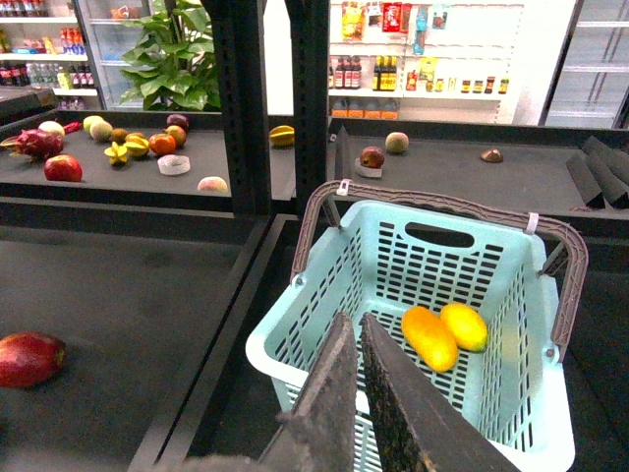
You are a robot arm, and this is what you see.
Please determine how far apart point 314,391 and the yellow lemon located at 464,326 are. (Unit: centimeters)
approximately 59.4 cm
Depth to the yellow lemon located at 464,326, please. (Unit: centimeters)
approximately 60.3 cm
In this photo, does point 215,314 lie less than 200 cm from the point the shot was taken from? Reply YES or NO.
YES
Distance from camera to point 491,283: does it exceed 90 cm? Reply YES or NO.
NO
Point 540,375 farther than point 314,391 by, in centimeters?
approximately 29.9 cm
What distance separates point 578,244 from the camera, in centimeters?
approximately 36.6 cm
